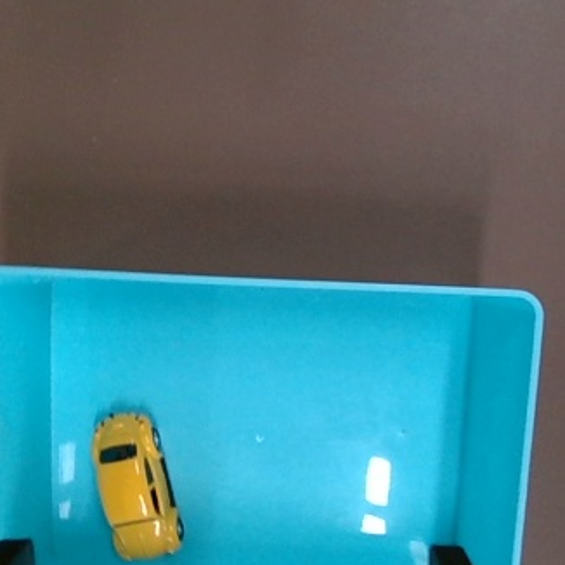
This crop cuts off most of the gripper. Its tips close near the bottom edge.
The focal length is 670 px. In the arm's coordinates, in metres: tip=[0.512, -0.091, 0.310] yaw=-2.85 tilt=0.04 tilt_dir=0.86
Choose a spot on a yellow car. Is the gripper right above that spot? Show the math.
Yellow car: pixel (132, 475)
Where the gripper would land: (275, 339)
Offset right in the picture ≈ -0.096 m
Offset up in the picture ≈ -0.086 m
Picture right, in the arm's axes = (cos(yaw), sin(yaw)) = (cos(-2.85), sin(-2.85)) = (-0.958, -0.287)
Picture up, in the arm's axes = (-sin(yaw), cos(yaw)) = (0.287, -0.958)
Move = offset right × picture right + offset up × picture up = -0.096 × (-0.958, -0.287) + (-0.086) × (0.287, -0.958) = (0.067, 0.110) m
New position = tip + move = (0.512, -0.091) + (0.067, 0.110) = (0.579, 0.019) m
Distance to move = √(0.067² + 0.110²) = 0.129 m
Lined up (within 0.02 m)? 0.129 ≥ 0.02, so no
